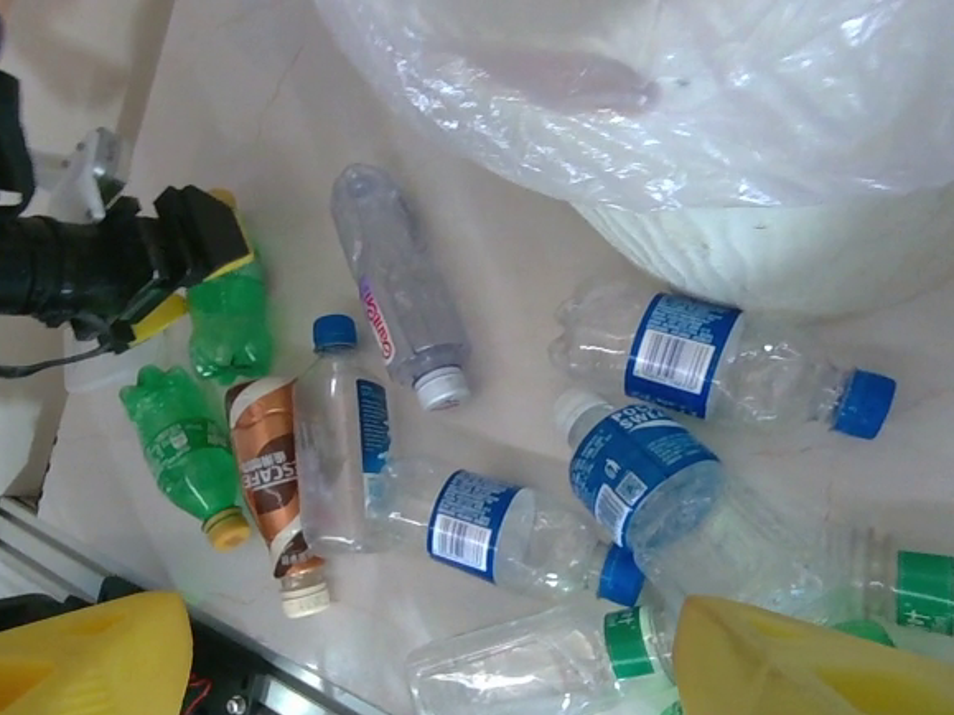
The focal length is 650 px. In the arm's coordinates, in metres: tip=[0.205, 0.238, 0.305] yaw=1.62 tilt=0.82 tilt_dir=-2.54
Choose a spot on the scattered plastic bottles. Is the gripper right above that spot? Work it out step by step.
Scattered plastic bottles: at (477, 528)
Going straight down, the gripper lands at: (682, 562)
Offset right in the image ≈ -0.104 m
Offset up in the image ≈ 0.015 m
Image right, in the arm's axes = (cos(yaw), sin(yaw)) = (cos(1.62), sin(1.62)) = (-0.049, 0.999)
Image up, in the arm's axes = (-sin(yaw), cos(yaw)) = (-0.999, -0.049)
Move = offset right × image right + offset up × image up = -0.104 × (-0.049, 0.999) + 0.015 × (-0.999, -0.049) = (-0.010, -0.105) m
Target = tip + move = (0.205, 0.238) + (-0.010, -0.105) = (0.195, 0.133) m
Distance to move = √((-0.010)² + (-0.105)²) = 0.105 m
Lined up (within 0.02 m)? 0.105 ≥ 0.02, so no
